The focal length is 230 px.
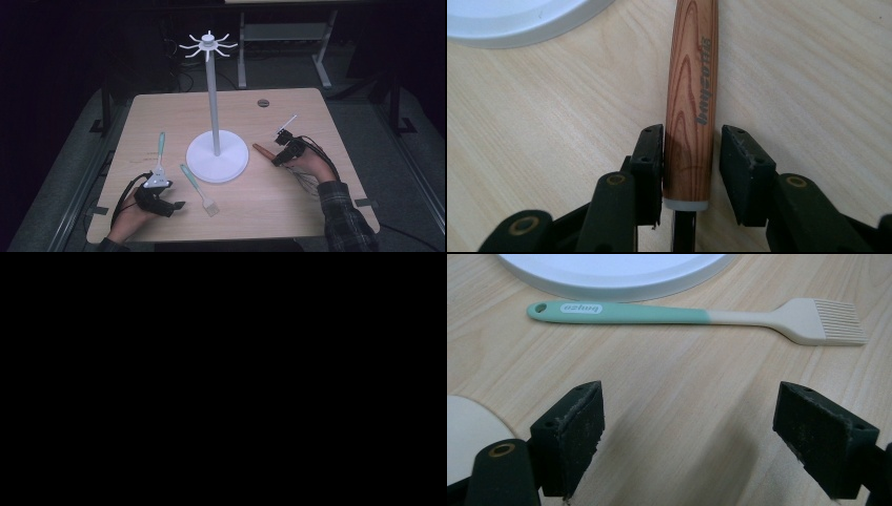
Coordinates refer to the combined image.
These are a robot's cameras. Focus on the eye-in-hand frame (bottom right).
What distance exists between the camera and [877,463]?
60 mm

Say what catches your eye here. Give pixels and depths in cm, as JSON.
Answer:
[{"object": "pastry brush", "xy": [657, 313], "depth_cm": 13.6}]

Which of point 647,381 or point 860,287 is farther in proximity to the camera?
point 860,287

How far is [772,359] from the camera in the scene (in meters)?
0.133

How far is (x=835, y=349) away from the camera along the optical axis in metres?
0.137

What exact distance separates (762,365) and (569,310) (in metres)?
0.117

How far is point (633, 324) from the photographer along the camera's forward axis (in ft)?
0.454

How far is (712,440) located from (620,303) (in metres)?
0.100

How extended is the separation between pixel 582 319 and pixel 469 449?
86 mm

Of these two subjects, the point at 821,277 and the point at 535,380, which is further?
the point at 821,277

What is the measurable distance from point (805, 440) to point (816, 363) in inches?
2.95

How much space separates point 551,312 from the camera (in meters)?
0.133

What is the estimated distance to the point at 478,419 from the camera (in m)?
0.114

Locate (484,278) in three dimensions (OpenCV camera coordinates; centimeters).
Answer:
(-12.4, -6.8, 15.2)

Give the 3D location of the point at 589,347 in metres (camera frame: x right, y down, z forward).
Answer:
(-0.047, -0.019, 0.133)

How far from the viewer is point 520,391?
0.396 feet

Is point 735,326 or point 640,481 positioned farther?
point 735,326

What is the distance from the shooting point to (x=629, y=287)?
0.454 feet
